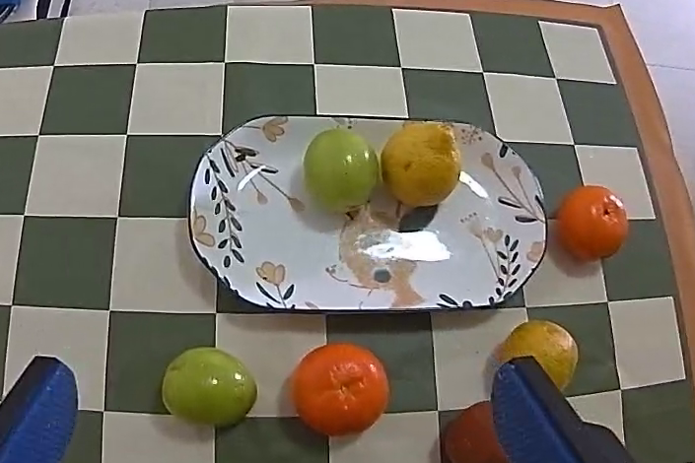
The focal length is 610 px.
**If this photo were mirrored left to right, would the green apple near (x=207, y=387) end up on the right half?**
yes

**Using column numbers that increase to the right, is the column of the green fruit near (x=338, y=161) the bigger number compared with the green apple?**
yes

